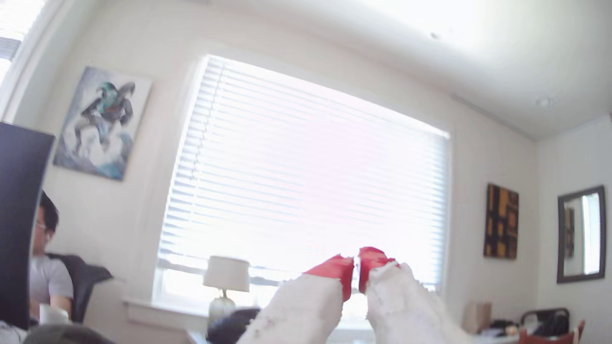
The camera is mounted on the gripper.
Distance, the surface at column 269, row 240 to the surface at column 163, row 273?
(A) 0.4 m (B) 0.5 m (C) 0.3 m (D) 0.2 m
B
what is distance of the surface at column 124, row 163 to the camera
(A) 0.7 m (B) 1.6 m (C) 1.0 m (D) 2.5 m
B
Check if the surface at column 237, row 270 is closer to camera than the surface at column 247, row 198.
(A) Yes (B) No
A
the camera and the surface at column 198, row 149 less than 4 m apart?
(A) No (B) Yes
B
What's the z-distance of the surface at column 95, row 32 from the camera?
(A) 7.0 m (B) 1.7 m (C) 0.8 m (D) 3.4 m
B
Judging from the image, how far is the surface at column 247, row 198 from the surface at column 124, row 163?
(A) 1.0 m (B) 0.6 m (C) 1.7 m (D) 0.4 m
B
